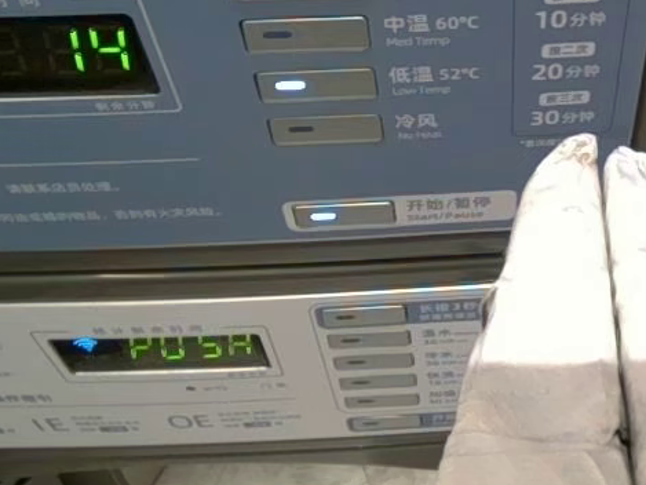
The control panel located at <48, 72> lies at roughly 0.22 m from the camera.
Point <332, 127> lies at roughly 0.23 m from the camera.
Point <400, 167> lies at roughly 0.24 m from the camera.
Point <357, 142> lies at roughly 0.23 m from the camera.
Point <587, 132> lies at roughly 0.22 m from the camera.
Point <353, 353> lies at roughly 0.32 m from the camera.
